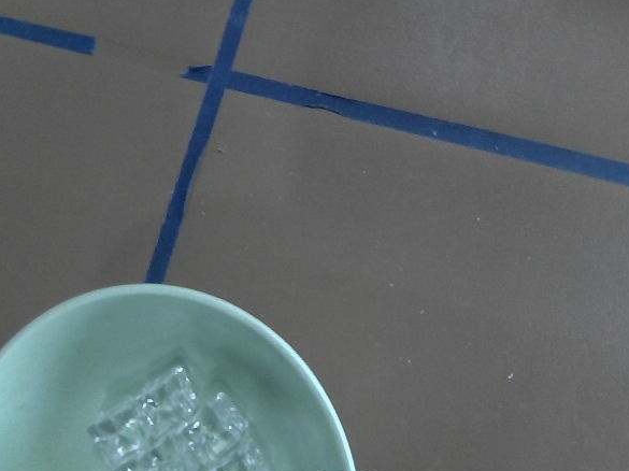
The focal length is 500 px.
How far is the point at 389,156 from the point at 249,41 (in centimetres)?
9.5

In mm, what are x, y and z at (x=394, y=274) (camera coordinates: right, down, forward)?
(38, 19, 241)

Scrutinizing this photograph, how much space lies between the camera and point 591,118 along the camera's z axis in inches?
9.35

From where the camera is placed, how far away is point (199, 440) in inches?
7.91

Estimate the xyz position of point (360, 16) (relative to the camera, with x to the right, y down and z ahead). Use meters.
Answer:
(0.024, -0.111, 0.253)

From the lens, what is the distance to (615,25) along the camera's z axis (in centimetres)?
24.0

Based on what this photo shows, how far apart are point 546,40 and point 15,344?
0.267 m

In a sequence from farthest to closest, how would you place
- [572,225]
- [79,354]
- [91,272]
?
[91,272] > [572,225] > [79,354]

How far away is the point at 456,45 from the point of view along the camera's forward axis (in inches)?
9.73

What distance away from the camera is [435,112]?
0.245m

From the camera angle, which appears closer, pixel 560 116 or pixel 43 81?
pixel 560 116

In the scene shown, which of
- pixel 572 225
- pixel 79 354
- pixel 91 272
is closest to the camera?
pixel 79 354

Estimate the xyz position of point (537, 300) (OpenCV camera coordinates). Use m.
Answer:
(0.104, 0.030, 0.233)

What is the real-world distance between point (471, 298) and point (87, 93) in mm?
224

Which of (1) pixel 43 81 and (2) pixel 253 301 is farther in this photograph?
(1) pixel 43 81

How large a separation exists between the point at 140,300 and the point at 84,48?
0.520 feet

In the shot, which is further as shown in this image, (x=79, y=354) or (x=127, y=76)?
(x=127, y=76)

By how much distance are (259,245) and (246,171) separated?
38 mm

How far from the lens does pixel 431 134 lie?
244 mm

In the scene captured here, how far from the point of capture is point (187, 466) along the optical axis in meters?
0.200

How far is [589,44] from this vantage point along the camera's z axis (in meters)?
0.241

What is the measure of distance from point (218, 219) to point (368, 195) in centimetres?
7.6

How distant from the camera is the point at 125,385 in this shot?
0.654ft
